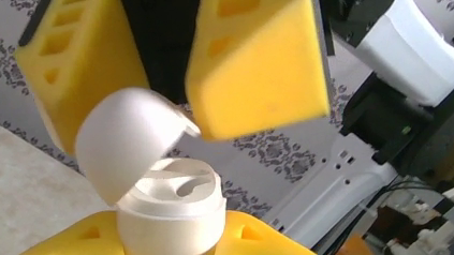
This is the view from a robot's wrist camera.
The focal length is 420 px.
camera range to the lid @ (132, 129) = 7.6 cm
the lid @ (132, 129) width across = 2.2 cm
